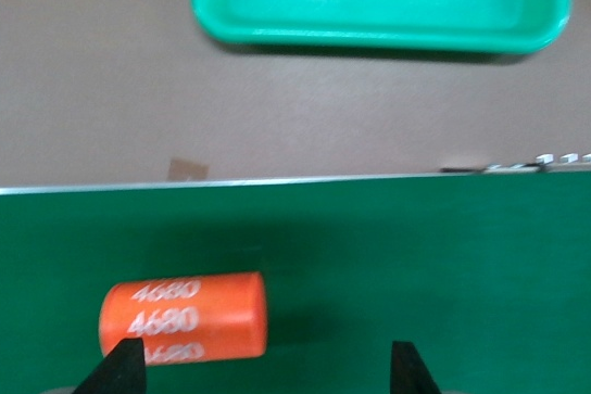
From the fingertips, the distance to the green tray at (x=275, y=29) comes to twenty-one centimetres.
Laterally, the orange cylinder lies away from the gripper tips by four centimetres to the left.
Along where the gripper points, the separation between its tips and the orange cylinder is four centimetres.
